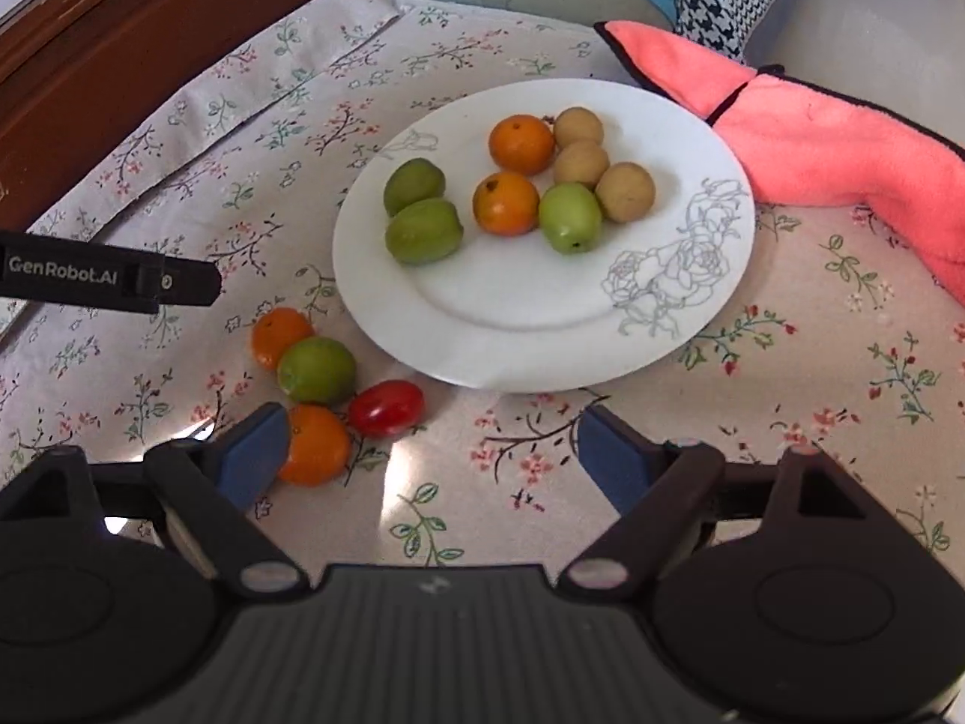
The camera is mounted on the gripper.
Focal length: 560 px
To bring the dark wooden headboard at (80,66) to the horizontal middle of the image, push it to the right.
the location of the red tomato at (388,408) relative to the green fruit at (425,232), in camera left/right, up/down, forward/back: 1.4 centimeters left, 7.0 centimeters down and 4.0 centimeters back
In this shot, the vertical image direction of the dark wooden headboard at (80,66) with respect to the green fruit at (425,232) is up.
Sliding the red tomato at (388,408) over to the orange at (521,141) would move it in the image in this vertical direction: up.
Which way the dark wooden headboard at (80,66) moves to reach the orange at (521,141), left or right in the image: right.
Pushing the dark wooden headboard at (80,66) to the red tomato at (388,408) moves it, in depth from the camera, closer
